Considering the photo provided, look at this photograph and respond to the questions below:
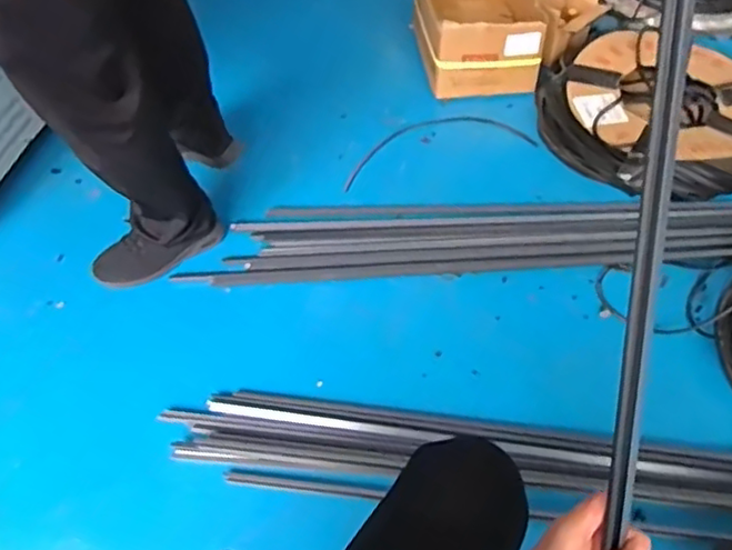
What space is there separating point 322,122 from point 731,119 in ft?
3.05

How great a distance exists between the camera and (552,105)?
1.59 metres

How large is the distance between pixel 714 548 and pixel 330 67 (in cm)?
139.1

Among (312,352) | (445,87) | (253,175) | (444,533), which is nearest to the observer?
(444,533)

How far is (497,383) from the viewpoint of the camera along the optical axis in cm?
117.8

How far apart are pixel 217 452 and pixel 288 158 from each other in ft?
2.20

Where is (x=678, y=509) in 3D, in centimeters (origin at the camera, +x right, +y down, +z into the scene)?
(48.0, 36.0, 103.2)

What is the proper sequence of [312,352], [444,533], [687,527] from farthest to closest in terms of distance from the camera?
[312,352], [687,527], [444,533]

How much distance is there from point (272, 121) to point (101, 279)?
1.746 feet

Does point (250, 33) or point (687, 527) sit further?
point (250, 33)

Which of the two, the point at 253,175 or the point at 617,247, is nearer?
the point at 617,247

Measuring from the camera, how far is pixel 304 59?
71.08 inches

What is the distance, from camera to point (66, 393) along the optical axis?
1.17m

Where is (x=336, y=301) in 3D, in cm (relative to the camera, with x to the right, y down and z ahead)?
(-5.6, 5.1, 131.1)

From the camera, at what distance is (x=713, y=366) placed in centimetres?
117.8

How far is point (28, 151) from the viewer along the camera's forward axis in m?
1.50

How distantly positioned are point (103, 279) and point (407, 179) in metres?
0.65

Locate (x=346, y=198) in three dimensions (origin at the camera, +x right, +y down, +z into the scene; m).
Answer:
(-0.041, -0.163, 1.457)

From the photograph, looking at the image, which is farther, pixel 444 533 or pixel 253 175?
pixel 253 175

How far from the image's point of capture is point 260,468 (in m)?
1.09

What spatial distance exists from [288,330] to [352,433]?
0.24 metres

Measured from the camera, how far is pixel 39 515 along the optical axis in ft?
3.41

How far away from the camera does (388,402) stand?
1.16 meters
